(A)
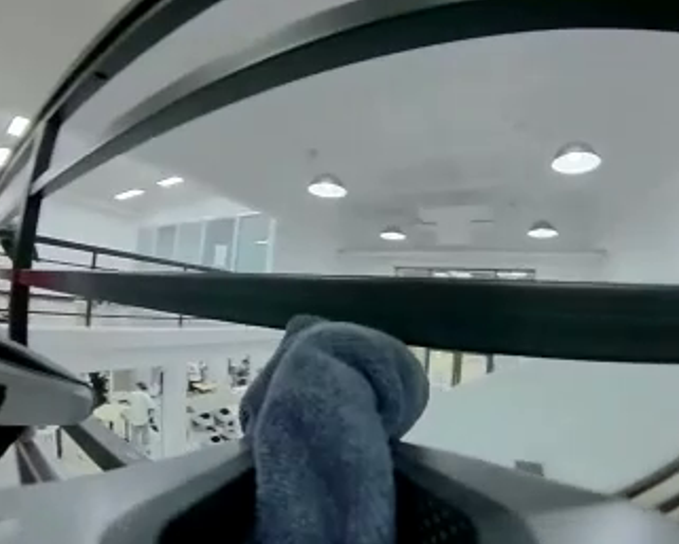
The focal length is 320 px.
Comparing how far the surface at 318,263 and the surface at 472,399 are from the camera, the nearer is the surface at 472,399.
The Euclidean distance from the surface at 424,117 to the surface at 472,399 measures 13 ft.
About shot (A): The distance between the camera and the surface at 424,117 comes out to 14 ft.
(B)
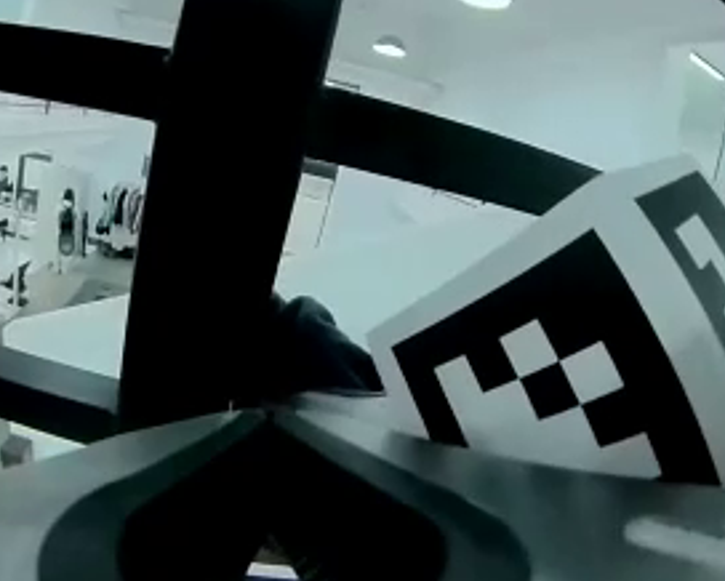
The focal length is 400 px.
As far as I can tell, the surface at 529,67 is 15 ft from the camera.
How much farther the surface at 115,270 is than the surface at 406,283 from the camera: 16 ft.
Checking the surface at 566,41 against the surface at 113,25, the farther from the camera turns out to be the surface at 113,25.
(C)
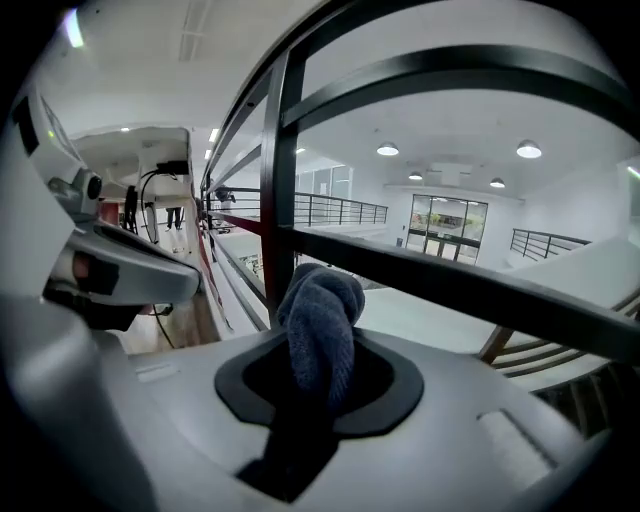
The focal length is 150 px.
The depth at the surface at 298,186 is 23 ft.
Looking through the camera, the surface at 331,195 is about 19 ft away.
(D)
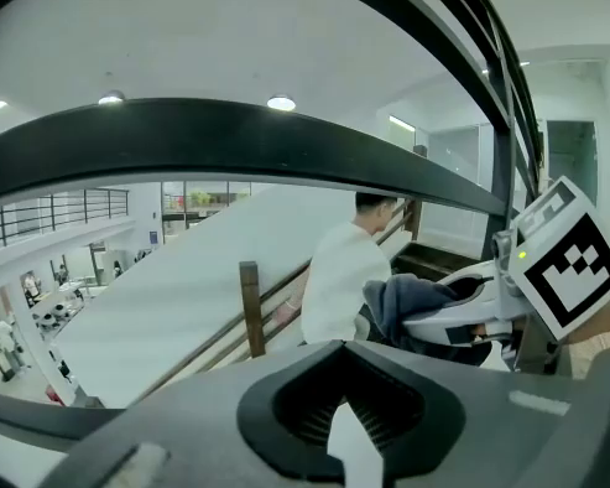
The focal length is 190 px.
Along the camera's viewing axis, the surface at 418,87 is 6 ft out.
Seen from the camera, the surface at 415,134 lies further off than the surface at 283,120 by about 10 ft.
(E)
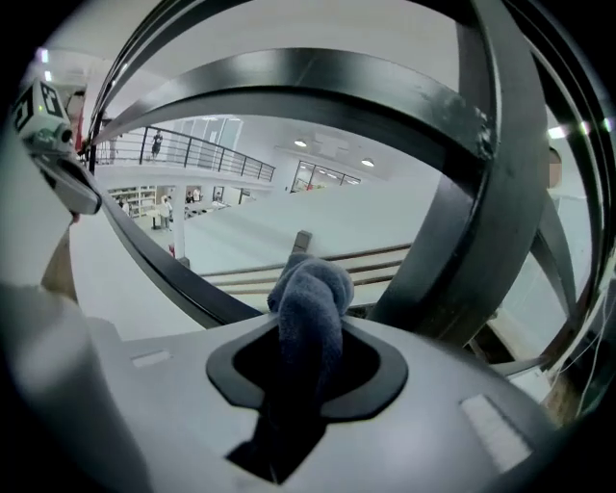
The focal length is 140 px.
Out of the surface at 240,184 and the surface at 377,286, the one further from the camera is the surface at 240,184.
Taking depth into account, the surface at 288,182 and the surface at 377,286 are 24 ft apart.
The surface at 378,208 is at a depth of 5 ft.
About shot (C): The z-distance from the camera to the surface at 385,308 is 6 ft.
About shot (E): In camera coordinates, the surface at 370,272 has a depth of 5 ft.
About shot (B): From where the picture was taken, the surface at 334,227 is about 27 ft away.
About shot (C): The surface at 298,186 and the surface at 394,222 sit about 17 ft from each other.
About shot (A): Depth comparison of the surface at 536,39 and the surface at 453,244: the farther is the surface at 453,244.
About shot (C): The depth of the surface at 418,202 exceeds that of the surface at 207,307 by 18 ft.
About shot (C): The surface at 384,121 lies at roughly 10 ft from the camera.
